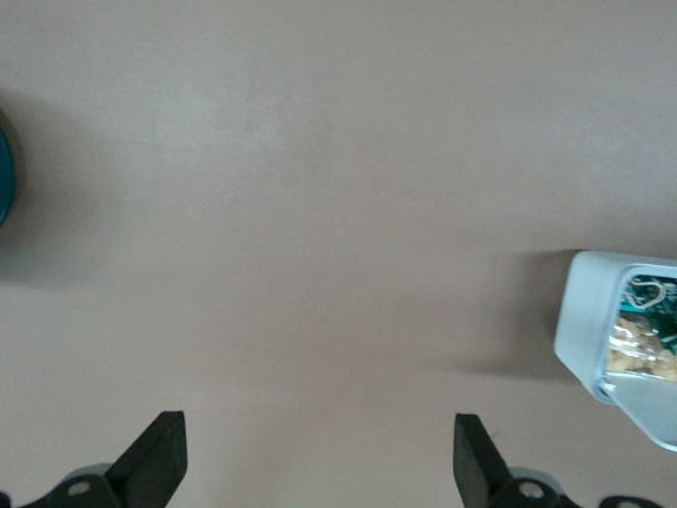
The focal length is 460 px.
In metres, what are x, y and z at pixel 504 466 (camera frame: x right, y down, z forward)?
(0.043, 0.055, 0.115)

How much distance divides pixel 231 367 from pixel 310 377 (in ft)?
0.350

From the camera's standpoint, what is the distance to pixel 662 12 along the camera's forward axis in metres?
0.497

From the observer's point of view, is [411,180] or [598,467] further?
[598,467]

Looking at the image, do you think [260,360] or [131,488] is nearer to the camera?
[131,488]

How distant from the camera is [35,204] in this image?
1.930 ft

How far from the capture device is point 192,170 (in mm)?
566

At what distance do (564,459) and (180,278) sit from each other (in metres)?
0.564

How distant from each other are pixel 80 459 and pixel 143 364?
0.604 feet

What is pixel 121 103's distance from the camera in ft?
1.833

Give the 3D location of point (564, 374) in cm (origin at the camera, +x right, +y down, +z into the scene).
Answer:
(29.2, 15.5, 57.5)

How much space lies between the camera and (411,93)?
531mm

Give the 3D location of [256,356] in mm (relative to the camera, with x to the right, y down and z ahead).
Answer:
(-109, 136, 602)

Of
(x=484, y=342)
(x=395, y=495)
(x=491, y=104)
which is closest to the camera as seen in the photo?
(x=491, y=104)

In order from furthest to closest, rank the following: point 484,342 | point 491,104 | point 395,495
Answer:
point 395,495 > point 484,342 > point 491,104

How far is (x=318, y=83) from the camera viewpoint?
53.7 cm

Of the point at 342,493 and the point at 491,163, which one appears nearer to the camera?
the point at 491,163

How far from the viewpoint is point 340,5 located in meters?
0.521

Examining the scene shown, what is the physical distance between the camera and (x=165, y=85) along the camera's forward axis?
1.807ft

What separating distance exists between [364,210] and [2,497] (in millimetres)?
482

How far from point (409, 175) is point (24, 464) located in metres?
0.684

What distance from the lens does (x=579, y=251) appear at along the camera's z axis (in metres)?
0.547

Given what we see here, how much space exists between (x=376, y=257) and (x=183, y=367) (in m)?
0.299
